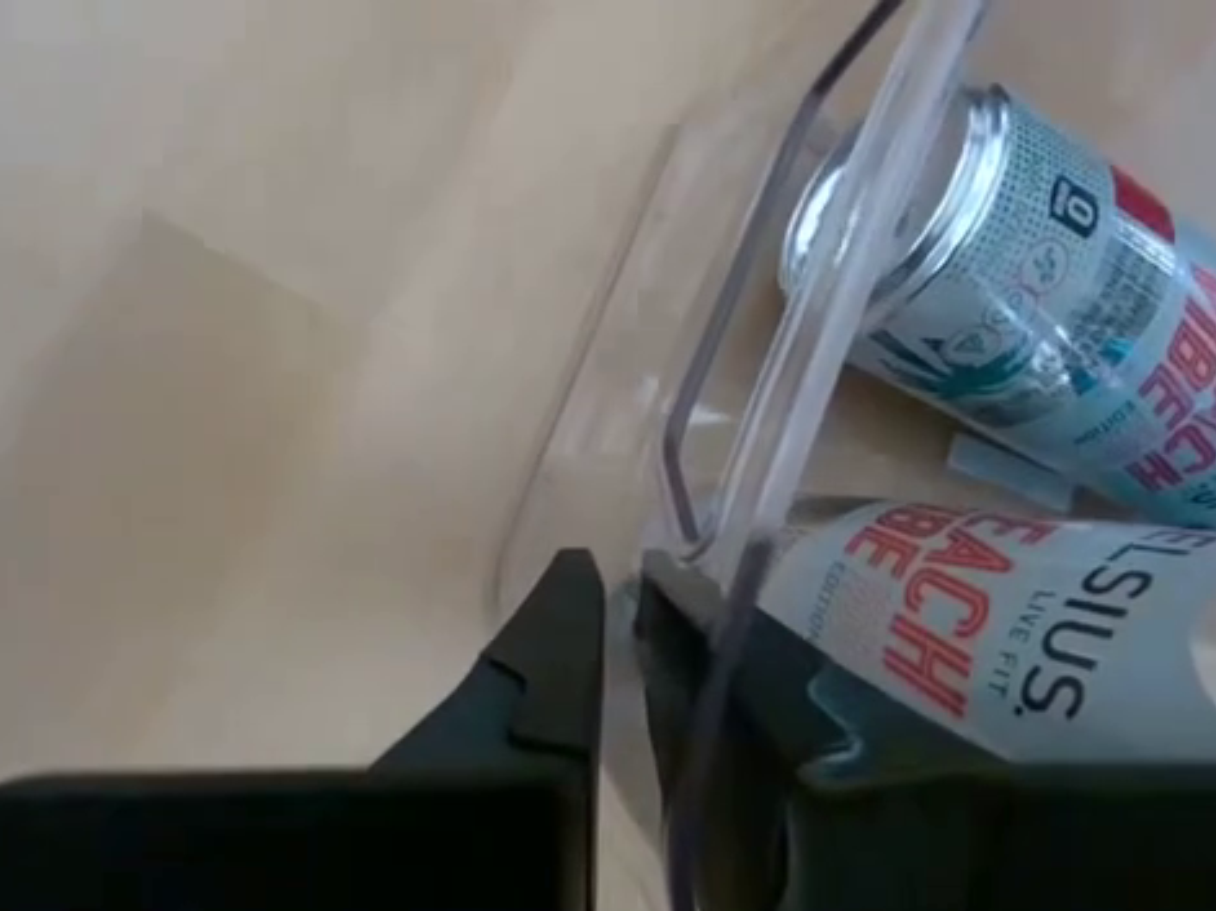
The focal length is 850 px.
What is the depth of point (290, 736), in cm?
16.4
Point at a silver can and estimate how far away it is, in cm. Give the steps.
Pixel: (1075, 323)
Edge pixels: (1081, 481), (1208, 241)
Size in pixels = sqrt((1208 - 1081)**2 + (481 - 241)**2) = 272 px
Actual size ~ 5.3 cm
Distance from the camera = focal length * actual size / size in pixels = 850 * 5.3 / 272 = 16.6 cm
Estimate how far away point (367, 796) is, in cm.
3.6
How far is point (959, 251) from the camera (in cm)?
15.1
